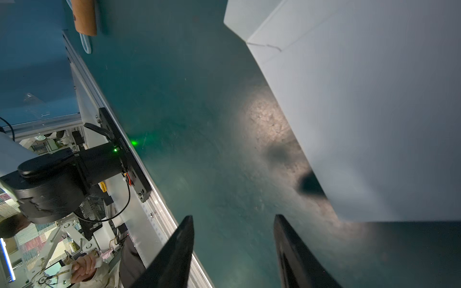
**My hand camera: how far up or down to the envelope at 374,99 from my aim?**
6.9 cm up

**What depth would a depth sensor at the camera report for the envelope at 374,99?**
6.9 cm

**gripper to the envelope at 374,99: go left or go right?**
right

